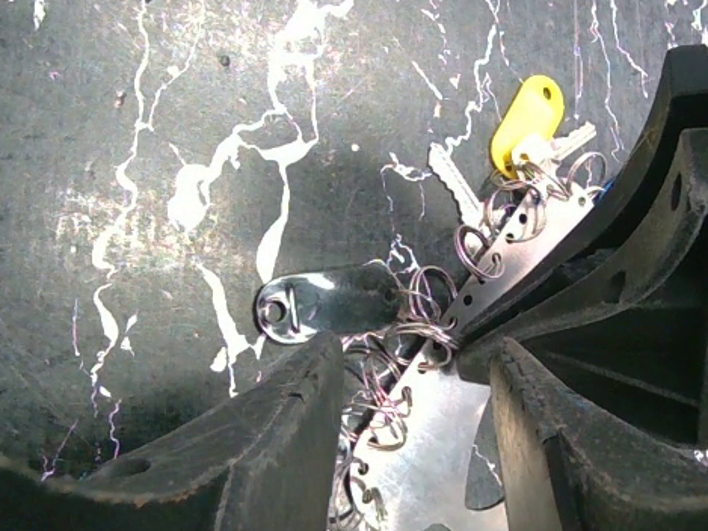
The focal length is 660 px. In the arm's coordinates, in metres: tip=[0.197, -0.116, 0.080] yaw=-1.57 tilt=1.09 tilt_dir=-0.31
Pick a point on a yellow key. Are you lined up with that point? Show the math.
Yellow key: at (527, 119)
Going straight down, the gripper lands at: (305, 351)
Error right in the picture ≈ 0.088 m
Error up in the picture ≈ 0.092 m
Picture right, in the arm's axes = (cos(yaw), sin(yaw)) = (cos(-1.57), sin(-1.57)) = (0.001, -1.000)
Picture up, in the arm's axes = (-sin(yaw), cos(yaw)) = (1.000, 0.001)
Move = error right × picture right + error up × picture up = 0.088 × (0.001, -1.000) + 0.092 × (1.000, 0.001) = (0.092, -0.088) m
Goal = tip + move = (0.197, -0.116) + (0.092, -0.088) = (0.289, -0.204) m
Distance to move = √(0.092² + (-0.088)²) = 0.127 m
Lined up (within 0.02 m)? 0.127 ≥ 0.02, so no
